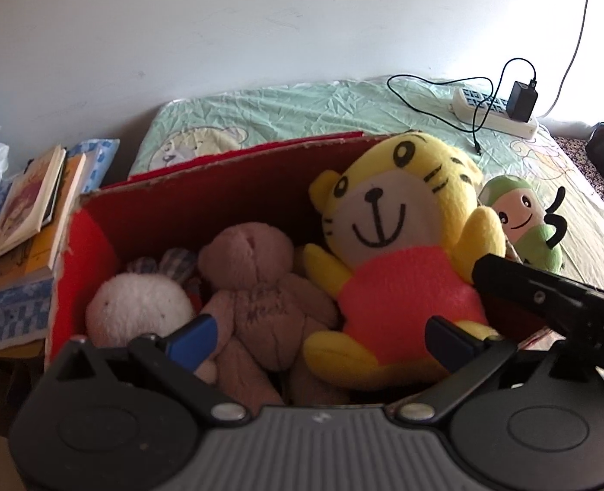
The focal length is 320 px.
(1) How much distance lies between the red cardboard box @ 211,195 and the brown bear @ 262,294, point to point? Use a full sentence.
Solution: A string stretched from the red cardboard box @ 211,195 to the brown bear @ 262,294 would measure 0.092 m.
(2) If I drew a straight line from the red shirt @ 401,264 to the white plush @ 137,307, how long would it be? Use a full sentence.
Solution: Measured in 3D, the distance from the red shirt @ 401,264 to the white plush @ 137,307 is 0.158 m.
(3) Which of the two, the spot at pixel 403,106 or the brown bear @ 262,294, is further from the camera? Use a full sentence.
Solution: When the spot at pixel 403,106 and the brown bear @ 262,294 are compared by camera distance, the farther is the spot at pixel 403,106.
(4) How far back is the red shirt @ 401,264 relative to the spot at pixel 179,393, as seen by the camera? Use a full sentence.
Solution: The depth of the red shirt @ 401,264 exceeds that of the spot at pixel 179,393 by 0.113 m.
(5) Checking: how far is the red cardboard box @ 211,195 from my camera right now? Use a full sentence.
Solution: Measured from the camera, the red cardboard box @ 211,195 is 0.243 m away.
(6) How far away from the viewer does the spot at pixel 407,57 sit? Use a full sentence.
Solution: The distance between the lens and the spot at pixel 407,57 is 0.544 m.
